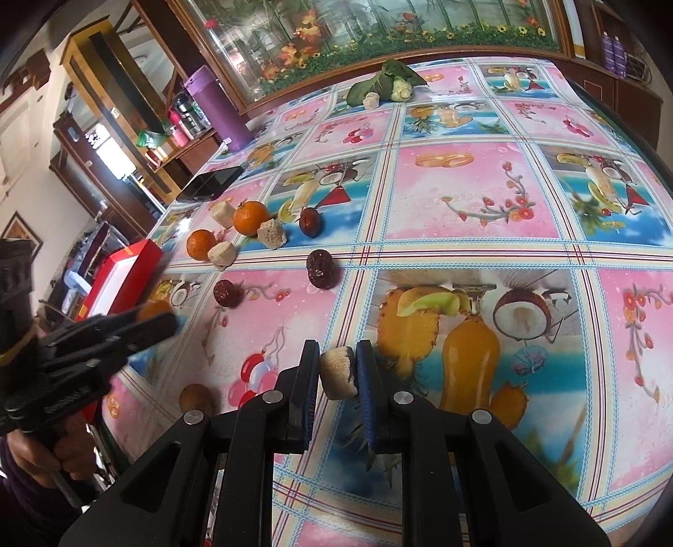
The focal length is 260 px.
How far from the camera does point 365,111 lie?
1.138 ft

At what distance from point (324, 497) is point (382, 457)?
3.5cm

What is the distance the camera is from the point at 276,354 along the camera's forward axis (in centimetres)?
15.1

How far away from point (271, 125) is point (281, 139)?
0.16m

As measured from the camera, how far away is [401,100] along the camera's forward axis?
317 millimetres

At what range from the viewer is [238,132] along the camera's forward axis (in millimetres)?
473

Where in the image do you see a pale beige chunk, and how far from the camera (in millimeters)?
(337,373), 106 millimeters

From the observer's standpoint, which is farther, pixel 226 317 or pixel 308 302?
pixel 226 317

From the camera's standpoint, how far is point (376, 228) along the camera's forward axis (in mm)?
181

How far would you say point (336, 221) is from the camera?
0.20m

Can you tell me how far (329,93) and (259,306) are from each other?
19.53 inches

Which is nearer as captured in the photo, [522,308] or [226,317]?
[522,308]

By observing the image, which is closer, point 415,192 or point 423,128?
point 415,192

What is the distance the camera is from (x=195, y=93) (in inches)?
14.83

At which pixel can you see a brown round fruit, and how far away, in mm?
(196, 399), 131 mm

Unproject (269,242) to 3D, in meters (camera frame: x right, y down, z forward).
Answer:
(-0.054, -0.032, 0.207)

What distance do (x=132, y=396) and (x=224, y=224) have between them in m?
0.21

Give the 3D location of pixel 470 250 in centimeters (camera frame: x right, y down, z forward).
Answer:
(8.2, -1.8, 14.0)

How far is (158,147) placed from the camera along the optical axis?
145.4 centimetres
